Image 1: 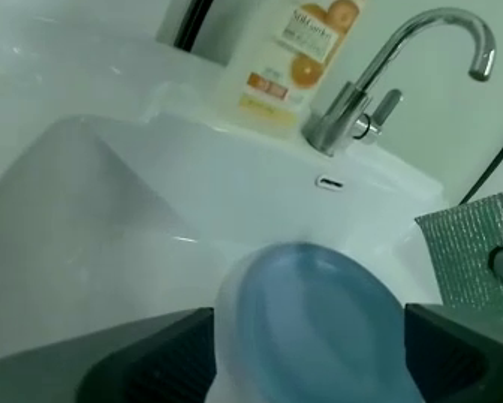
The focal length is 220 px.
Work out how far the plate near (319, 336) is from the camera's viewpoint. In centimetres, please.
22.8
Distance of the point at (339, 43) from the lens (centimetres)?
19.0
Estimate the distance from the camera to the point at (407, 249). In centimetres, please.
39.2
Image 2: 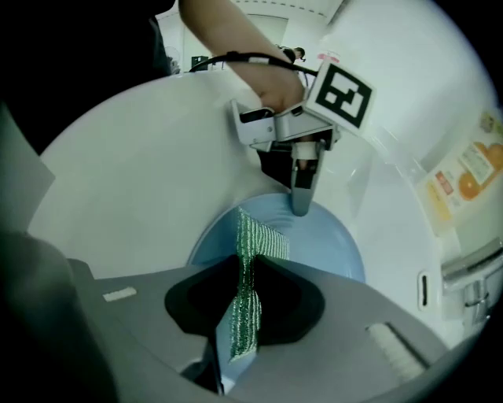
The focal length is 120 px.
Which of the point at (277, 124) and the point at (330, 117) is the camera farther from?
point at (277, 124)
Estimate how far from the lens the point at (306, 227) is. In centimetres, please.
17.4
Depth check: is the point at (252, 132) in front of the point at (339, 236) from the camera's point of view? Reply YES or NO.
YES.
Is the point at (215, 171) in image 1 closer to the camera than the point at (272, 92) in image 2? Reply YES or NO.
NO.
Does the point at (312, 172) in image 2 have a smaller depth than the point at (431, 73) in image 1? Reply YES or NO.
YES.
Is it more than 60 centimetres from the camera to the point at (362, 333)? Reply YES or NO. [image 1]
NO.
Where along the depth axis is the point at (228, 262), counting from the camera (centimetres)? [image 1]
26.8
